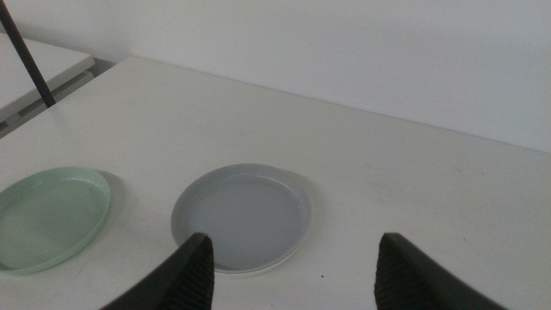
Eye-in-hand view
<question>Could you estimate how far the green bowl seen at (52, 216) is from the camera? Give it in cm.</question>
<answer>56.3 cm</answer>
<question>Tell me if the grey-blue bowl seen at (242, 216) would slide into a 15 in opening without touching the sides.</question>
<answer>yes</answer>
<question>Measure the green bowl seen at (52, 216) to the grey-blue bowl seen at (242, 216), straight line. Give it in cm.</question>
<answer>27.8 cm</answer>
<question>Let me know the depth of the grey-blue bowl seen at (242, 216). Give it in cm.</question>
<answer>52.8 cm</answer>
